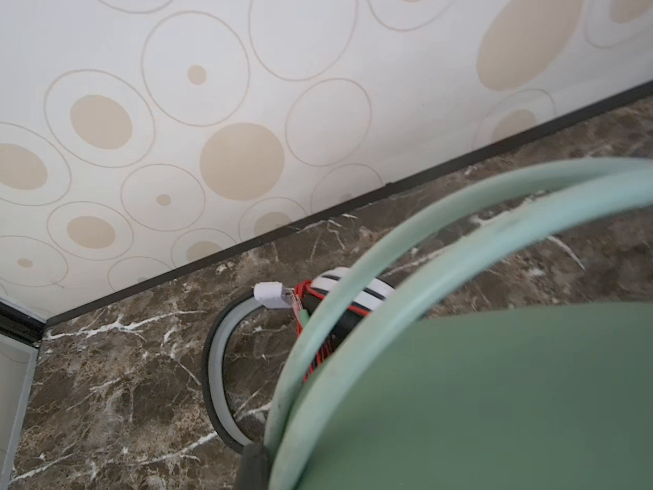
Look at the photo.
What's the distance to the point at column 338, row 126 from the camera position? Measure in centimetres. Round it. Reply in plain English.
Answer:
I'd say 43 centimeters.
Please determine whether the point at column 308, row 232 is closer to the camera than the point at column 432, row 59.
Answer:
no
what is distance of the point at column 96, row 454 to the camera
Measure in centimetres. Round it. Reply in plain English.
Answer:
36 centimeters or so.
What's nearer the camera in this picture, the point at column 588, row 271 or the point at column 426, row 149? Reply in plain English.
Answer:
The point at column 588, row 271.
Compute the depth of the point at column 371, row 168 in camera coordinates. Measure in centimetres. Round it. Reply in plain English.
Answer:
I'd say 49 centimeters.
dist the point at column 96, row 454 to the point at column 308, row 232? Measure in centimetres. Round it. Reply in plain English.
Answer:
~36 centimeters
